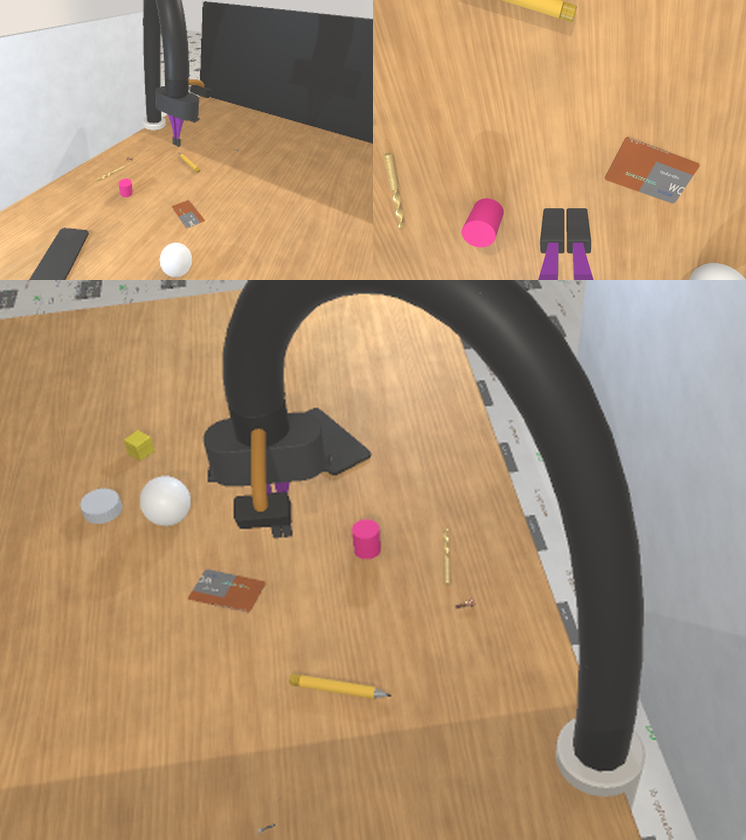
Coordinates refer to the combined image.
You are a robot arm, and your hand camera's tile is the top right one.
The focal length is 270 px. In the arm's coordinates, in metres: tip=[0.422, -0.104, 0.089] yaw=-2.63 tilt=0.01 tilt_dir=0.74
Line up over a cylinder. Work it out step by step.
Cylinder: pixel (483, 223)
Spot straight below the gripper: (566, 119)
Error right in the image: about -0.084 m
Error up in the image: about -0.096 m
Image right, in the arm's axes = (cos(yaw), sin(yaw)) = (cos(-2.63), sin(-2.63)) = (-0.872, -0.490)
Image up, in the arm's axes = (-sin(yaw), cos(yaw)) = (0.490, -0.872)
Move = error right * image right + error up * image up = -0.084 * (-0.872, -0.490) + (-0.096) * (0.490, -0.872) = (0.026, 0.125) m
Target = tip + move = (0.422, -0.104) + (0.026, 0.125) = (0.448, 0.021) m
Length of the move = sqrt(0.026^2 + 0.125^2) = 0.128 m
Lined up to begin with (within 0.02 m)? 0.128 >= 0.02, so no
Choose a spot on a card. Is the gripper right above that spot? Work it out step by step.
Card: pixel (651, 170)
Spot straight below the gripper: (566, 119)
Error right in the image: about 0.090 m
Error up in the image: about -0.056 m
Image right, in the arm's axes = (cos(yaw), sin(yaw)) = (cos(-2.63), sin(-2.63)) = (-0.872, -0.490)
Image up, in the arm's axes = (-sin(yaw), cos(yaw)) = (0.490, -0.872)
Move = error right * image right + error up * image up = 0.090 * (-0.872, -0.490) + (-0.056) * (0.490, -0.872) = (-0.106, 0.005) m
Target = tip + move = (0.422, -0.104) + (-0.106, 0.005) = (0.316, -0.099) m
Length of the move = sqrt((-0.106)^2 + 0.005^2) = 0.106 m
Lined up (within 0.02 m)? 0.106 >= 0.02, so no
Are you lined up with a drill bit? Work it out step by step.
Drill bit: pixel (394, 186)
Spot straight below the gripper: (566, 119)
Error right in the image: about -0.187 m
Error up in the image: about -0.074 m
Image right, in the arm's axes = (cos(yaw), sin(yaw)) = (cos(-2.63), sin(-2.63)) = (-0.872, -0.490)
Image up, in the arm's axes = (-sin(yaw), cos(yaw)) = (0.490, -0.872)
Move = error right * image right + error up * image up = -0.187 * (-0.872, -0.490) + (-0.074) * (0.490, -0.872) = (0.127, 0.156) m
Target = tip + move = (0.422, -0.104) + (0.127, 0.156) = (0.549, 0.052) m
Length of the move = sqrt(0.127^2 + 0.156^2) = 0.201 m
Lined up (within 0.02 m)? 0.201 >= 0.02, so no
